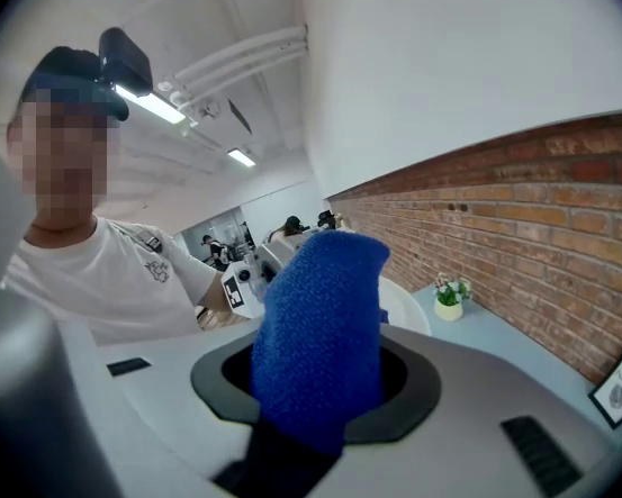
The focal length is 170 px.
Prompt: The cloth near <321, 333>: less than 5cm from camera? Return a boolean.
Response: false

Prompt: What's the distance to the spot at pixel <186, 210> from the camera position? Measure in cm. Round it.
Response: 457

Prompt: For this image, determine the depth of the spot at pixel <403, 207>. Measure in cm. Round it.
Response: 100

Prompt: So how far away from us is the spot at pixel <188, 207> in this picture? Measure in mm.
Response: 4551

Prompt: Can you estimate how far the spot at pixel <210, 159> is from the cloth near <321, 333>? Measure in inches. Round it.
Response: 188

